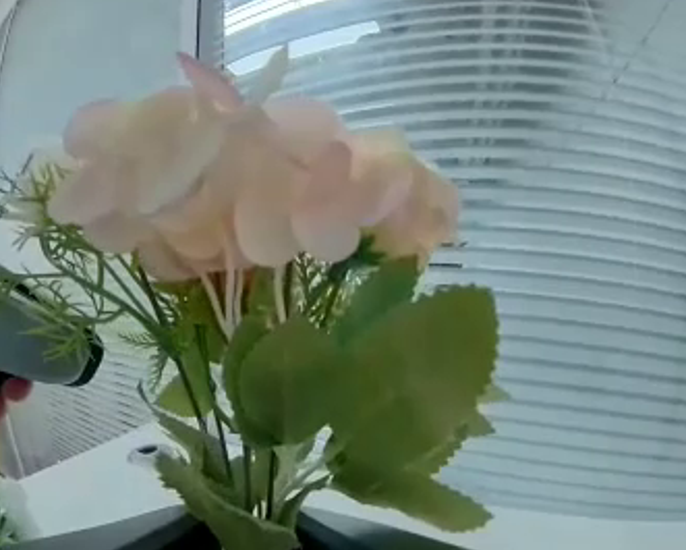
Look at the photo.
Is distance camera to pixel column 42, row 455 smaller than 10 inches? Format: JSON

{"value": false}

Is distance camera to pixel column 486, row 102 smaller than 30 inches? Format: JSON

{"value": true}

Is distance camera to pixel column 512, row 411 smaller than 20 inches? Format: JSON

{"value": true}

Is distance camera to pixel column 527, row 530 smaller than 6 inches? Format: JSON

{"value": false}

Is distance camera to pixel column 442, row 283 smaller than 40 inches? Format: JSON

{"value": true}

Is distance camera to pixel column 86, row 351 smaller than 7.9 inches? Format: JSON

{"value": true}

